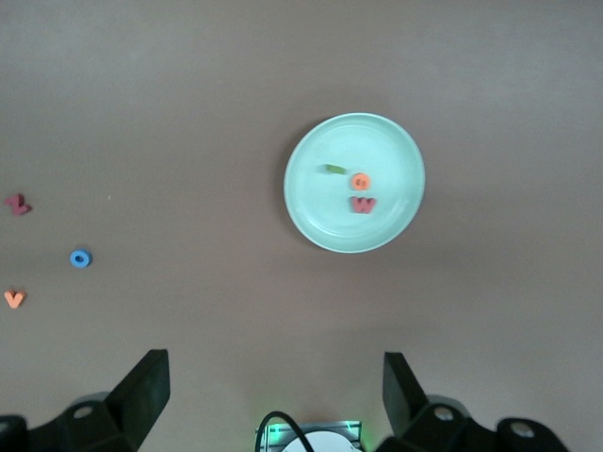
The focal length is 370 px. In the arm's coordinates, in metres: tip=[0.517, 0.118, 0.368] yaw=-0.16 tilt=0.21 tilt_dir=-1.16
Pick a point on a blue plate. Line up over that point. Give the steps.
Blue plate: at (367, 143)
Where the gripper would land: (263, 194)
Error right in the image ≈ 0.148 m
Error up in the image ≈ 0.067 m
Image right, in the arm's axes = (cos(yaw), sin(yaw)) = (cos(-0.16), sin(-0.16)) = (0.987, -0.159)
Image up, in the arm's axes = (-sin(yaw), cos(yaw)) = (0.159, 0.987)
Move = error right * image right + error up * image up = 0.148 * (0.987, -0.159) + 0.067 * (0.159, 0.987) = (0.157, 0.043) m
New position = tip + move = (0.517, 0.118) + (0.157, 0.043) = (0.674, 0.161) m
Distance to move = sqrt(0.157^2 + 0.043^2) = 0.163 m
Lined up to begin with (within 0.02 m)? 0.163 >= 0.02, so no
